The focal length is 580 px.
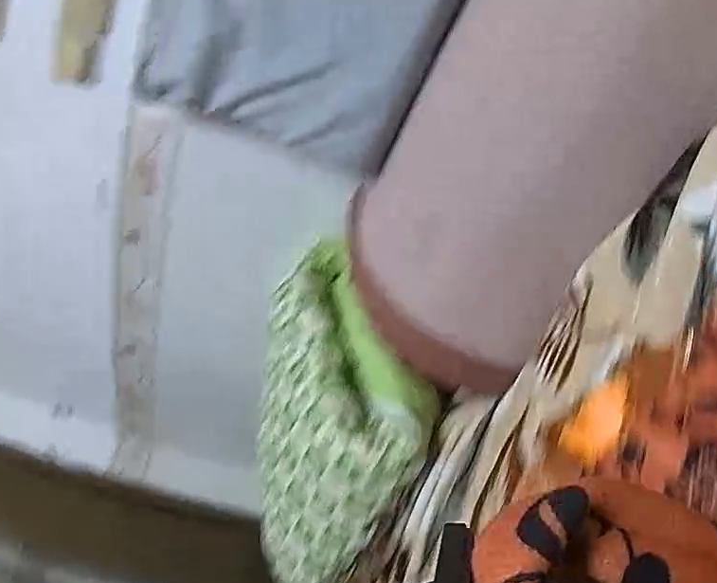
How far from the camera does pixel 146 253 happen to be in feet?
3.361

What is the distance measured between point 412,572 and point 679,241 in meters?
0.480

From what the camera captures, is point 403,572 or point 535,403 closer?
point 535,403

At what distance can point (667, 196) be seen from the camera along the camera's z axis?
1.382ft

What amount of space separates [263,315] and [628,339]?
769mm

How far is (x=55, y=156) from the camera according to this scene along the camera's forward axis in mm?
913

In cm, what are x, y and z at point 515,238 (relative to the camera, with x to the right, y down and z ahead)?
(14.8, -5.3, 54.2)

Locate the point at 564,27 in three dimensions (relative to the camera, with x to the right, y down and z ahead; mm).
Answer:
(161, -231, 436)

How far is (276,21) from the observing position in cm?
61.8

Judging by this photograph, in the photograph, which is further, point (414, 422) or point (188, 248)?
point (188, 248)

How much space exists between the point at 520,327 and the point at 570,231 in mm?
127

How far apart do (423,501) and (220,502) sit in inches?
35.27

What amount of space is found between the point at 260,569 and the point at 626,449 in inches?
47.94

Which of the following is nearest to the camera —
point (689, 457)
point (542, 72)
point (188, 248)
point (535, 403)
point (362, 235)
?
point (689, 457)

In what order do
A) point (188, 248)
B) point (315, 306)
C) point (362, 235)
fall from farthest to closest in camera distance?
point (188, 248) > point (315, 306) > point (362, 235)

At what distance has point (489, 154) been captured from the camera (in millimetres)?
522

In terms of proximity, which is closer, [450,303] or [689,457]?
[689,457]

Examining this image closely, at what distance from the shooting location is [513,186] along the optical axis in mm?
518

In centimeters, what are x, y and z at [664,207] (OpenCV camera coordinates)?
(24.0, -7.5, 41.9)

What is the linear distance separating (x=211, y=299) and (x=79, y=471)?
0.674 meters

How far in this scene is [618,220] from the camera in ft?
1.602

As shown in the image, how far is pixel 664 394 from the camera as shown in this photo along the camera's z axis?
1.015 ft

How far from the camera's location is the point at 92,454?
53.82 inches
